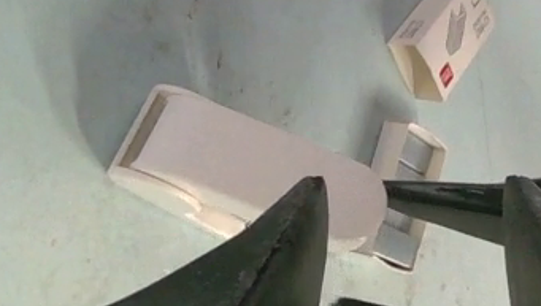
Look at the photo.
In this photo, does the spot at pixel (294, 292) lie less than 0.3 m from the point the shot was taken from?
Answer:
Yes.
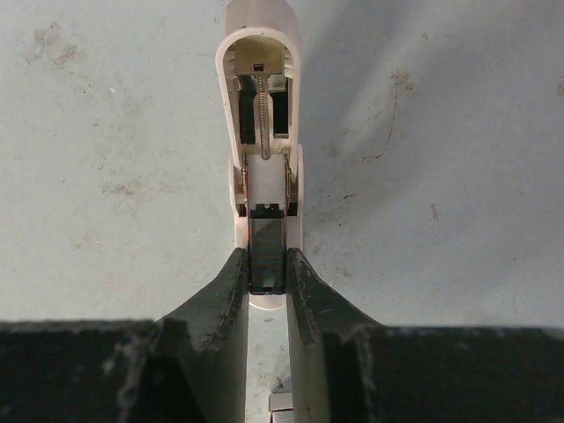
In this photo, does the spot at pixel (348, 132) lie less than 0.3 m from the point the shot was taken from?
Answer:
Yes.
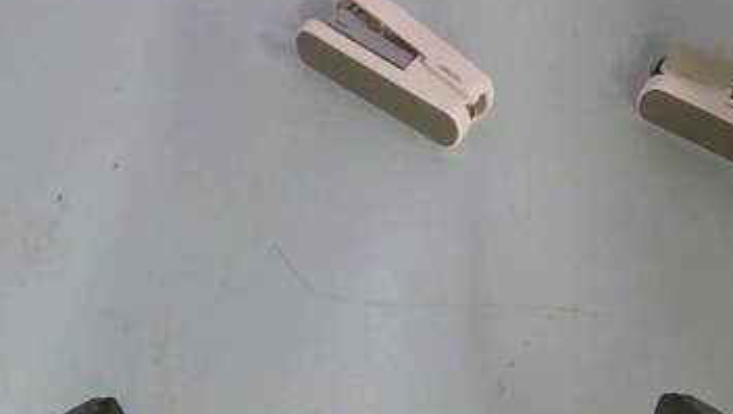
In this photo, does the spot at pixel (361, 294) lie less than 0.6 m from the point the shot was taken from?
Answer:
Yes.
